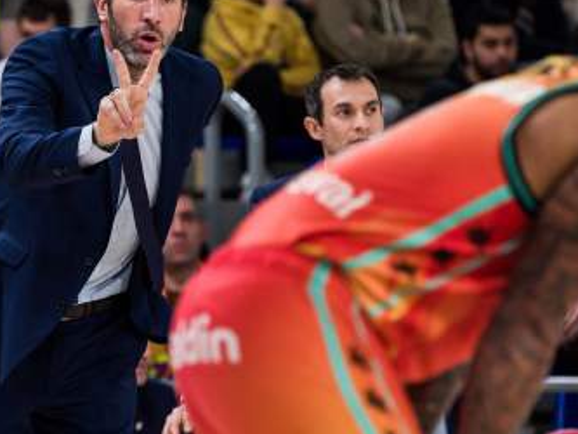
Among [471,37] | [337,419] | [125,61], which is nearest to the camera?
[337,419]

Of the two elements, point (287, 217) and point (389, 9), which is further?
point (389, 9)

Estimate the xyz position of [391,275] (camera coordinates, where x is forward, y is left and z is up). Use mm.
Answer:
(7939, -182, -104)

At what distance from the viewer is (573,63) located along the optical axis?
26.6 feet

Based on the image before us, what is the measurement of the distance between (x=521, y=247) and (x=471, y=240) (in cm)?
11

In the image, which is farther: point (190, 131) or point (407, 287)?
point (190, 131)

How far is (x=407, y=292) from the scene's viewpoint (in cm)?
794

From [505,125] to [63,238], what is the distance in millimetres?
3543

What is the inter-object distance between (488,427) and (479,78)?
14.2 metres

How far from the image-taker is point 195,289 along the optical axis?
814 cm

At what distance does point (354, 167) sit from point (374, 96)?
441 centimetres

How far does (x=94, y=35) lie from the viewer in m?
11.6

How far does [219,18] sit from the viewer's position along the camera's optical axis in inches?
861

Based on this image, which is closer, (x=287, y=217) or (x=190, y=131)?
(x=287, y=217)

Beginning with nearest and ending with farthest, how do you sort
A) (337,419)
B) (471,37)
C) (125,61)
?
(337,419) → (125,61) → (471,37)

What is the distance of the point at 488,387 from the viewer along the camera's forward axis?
7.86m

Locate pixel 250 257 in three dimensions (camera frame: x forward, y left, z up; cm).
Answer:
(799, 7, -7)

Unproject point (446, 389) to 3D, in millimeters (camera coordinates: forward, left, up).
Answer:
(8433, -299, -327)

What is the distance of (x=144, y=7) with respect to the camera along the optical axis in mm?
11356

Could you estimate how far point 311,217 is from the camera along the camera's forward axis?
314 inches

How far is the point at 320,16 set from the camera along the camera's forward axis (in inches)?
887

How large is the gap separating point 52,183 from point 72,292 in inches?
30.3

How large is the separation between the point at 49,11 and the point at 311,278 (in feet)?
44.3
